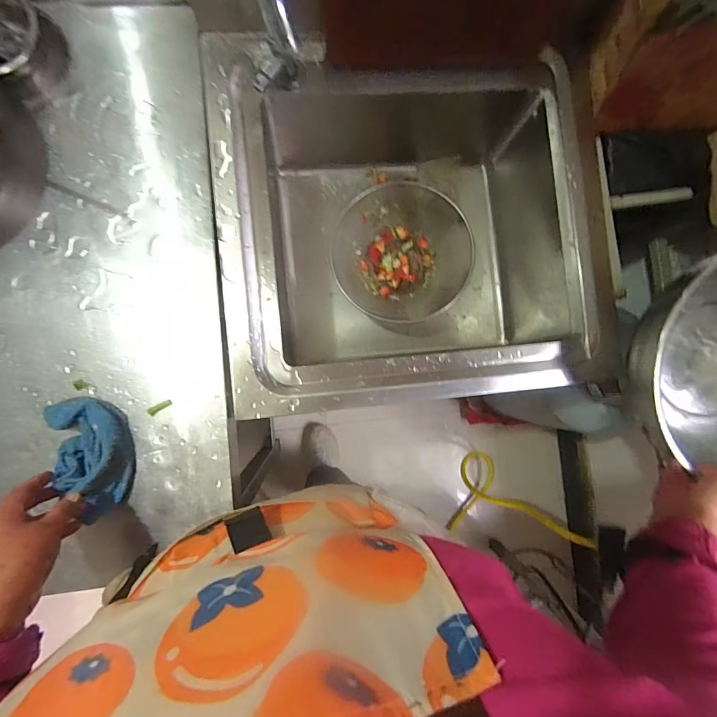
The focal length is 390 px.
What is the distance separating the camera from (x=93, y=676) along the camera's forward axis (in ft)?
0.635

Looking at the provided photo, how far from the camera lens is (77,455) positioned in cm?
49.9

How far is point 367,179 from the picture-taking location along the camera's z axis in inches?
30.65

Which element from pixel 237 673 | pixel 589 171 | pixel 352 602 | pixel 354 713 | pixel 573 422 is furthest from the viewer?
pixel 573 422

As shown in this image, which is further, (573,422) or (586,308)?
(573,422)

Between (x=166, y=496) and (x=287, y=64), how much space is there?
0.630 metres

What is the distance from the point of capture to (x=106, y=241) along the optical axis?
1.729 ft

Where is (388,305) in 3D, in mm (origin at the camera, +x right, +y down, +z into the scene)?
(59, -105, 771)

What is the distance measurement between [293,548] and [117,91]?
2.108ft

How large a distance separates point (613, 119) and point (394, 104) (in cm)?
37.8

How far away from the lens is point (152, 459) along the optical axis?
524mm

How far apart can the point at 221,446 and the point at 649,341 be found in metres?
0.605

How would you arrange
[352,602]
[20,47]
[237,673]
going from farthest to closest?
[20,47] → [352,602] → [237,673]

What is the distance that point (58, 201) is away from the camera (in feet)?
1.704

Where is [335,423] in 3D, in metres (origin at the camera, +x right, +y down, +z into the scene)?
(-0.081, 0.227, 1.361)

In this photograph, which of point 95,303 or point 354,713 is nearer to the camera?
point 354,713

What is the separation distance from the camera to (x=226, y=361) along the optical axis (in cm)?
54.7

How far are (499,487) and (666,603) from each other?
1.112 metres

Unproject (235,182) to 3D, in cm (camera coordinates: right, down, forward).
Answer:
(-17.7, -25.3, 55.7)

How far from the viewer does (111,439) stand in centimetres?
50.0

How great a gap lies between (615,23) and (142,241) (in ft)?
2.379

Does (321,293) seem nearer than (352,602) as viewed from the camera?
No

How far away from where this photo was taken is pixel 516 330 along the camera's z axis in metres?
0.765
